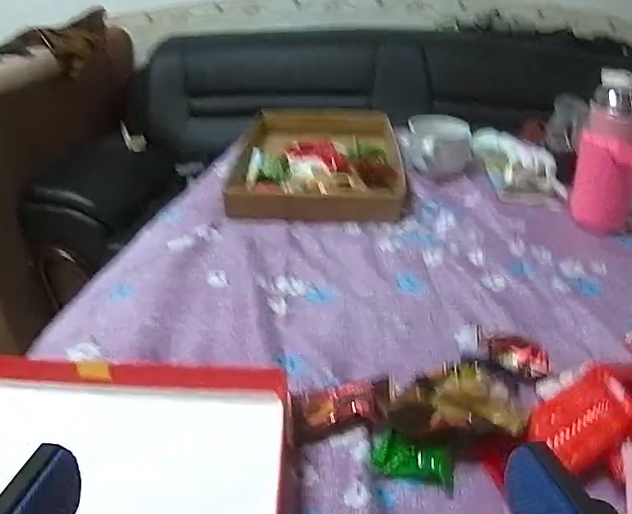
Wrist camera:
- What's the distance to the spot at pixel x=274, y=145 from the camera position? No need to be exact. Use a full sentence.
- From where the picture was taken, the spot at pixel x=274, y=145 is about 0.77m away.
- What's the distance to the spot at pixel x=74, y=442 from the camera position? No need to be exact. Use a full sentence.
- From where the picture was taken, the spot at pixel x=74, y=442 is about 0.29m away.
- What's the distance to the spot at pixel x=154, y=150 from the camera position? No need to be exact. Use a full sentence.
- From where the picture was taken, the spot at pixel x=154, y=150 is about 1.60m away.
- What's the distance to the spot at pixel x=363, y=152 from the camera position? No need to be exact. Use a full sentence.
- From where the picture was taken, the spot at pixel x=363, y=152 is about 0.68m away.
